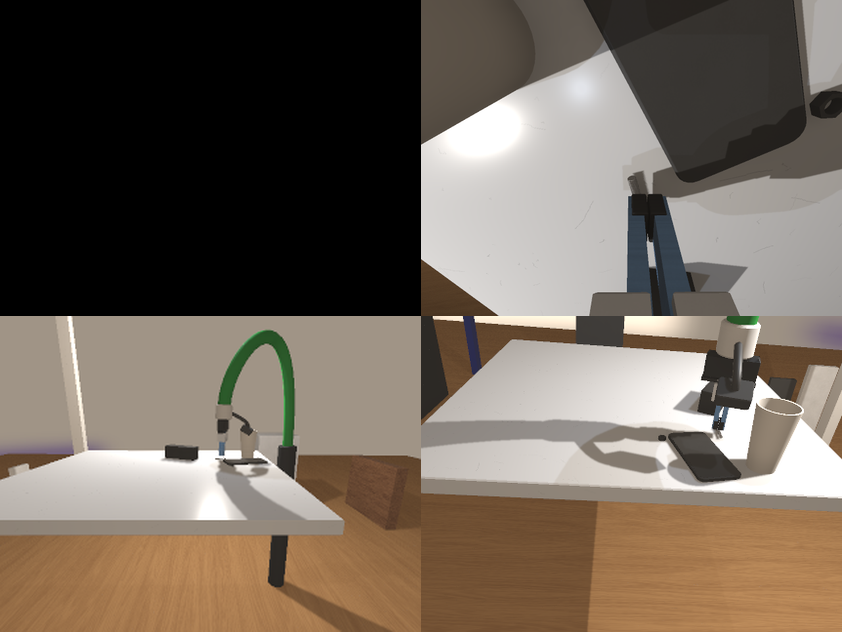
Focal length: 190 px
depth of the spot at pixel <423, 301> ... 1.767 m
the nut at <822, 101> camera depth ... 0.098 m
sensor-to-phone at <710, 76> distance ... 0.090 m
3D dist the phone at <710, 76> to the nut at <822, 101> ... 0.063 m
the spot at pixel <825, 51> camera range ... 0.092 m
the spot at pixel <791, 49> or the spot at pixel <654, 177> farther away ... The spot at pixel <654, 177>
